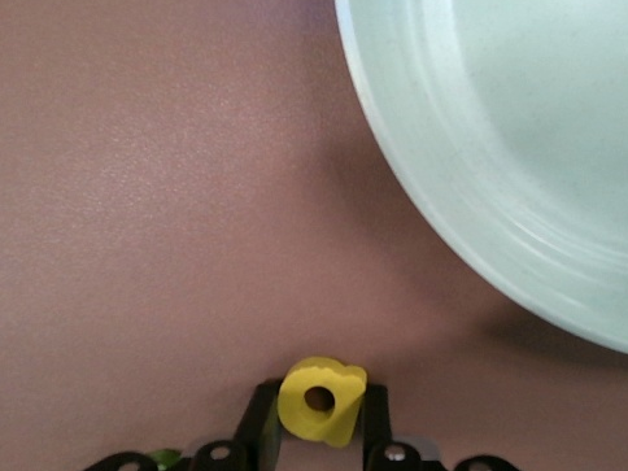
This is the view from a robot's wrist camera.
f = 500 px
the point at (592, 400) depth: 0.147 meters
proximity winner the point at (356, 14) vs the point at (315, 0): the point at (356, 14)
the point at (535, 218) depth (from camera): 0.132 meters
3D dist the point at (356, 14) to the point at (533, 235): 0.072 meters
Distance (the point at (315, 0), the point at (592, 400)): 0.144 meters
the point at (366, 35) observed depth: 0.115 meters
